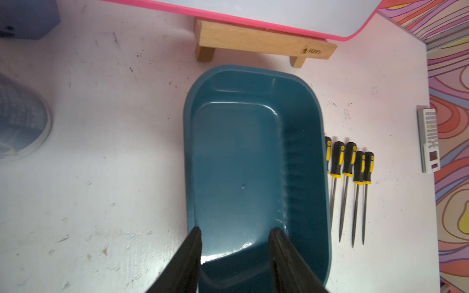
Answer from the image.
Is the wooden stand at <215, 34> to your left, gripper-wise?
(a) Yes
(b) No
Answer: (a)
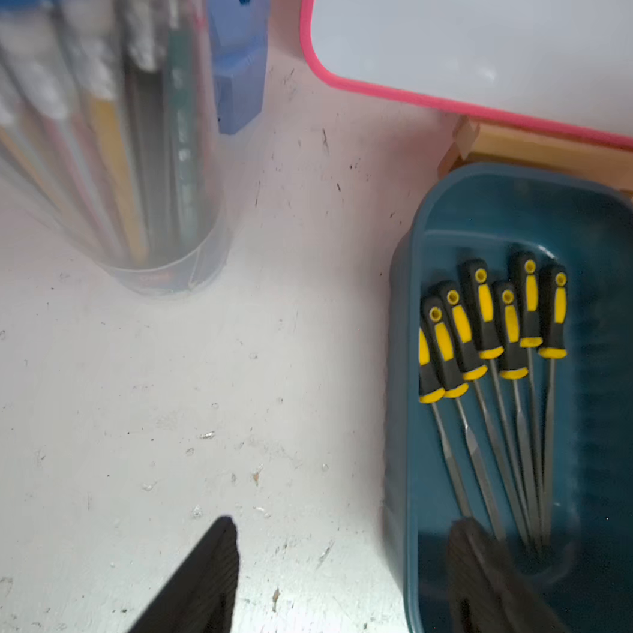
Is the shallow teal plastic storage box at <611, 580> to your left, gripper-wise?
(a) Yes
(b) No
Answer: (b)
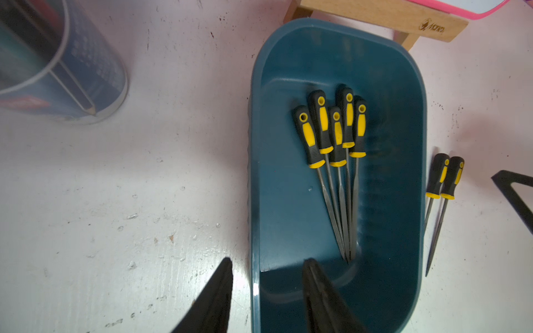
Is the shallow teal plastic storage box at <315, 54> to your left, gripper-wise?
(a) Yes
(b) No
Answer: (b)
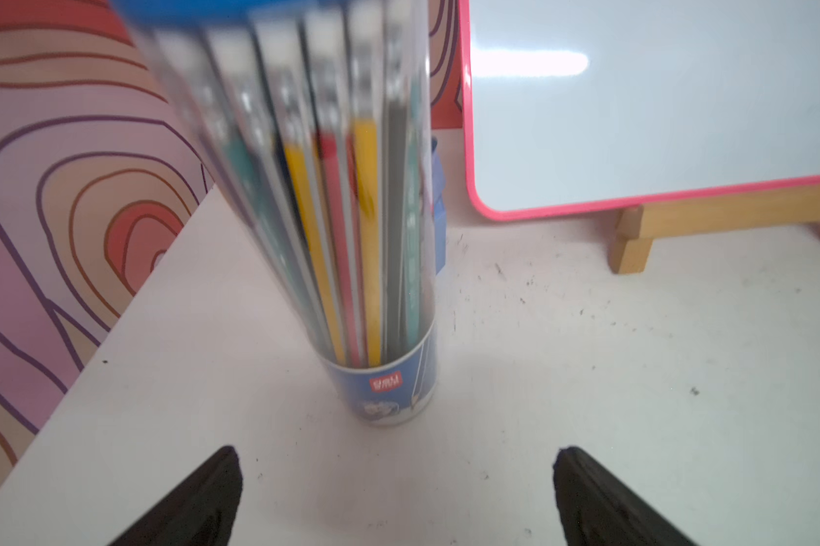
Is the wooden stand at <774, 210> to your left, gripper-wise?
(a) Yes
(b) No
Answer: (b)
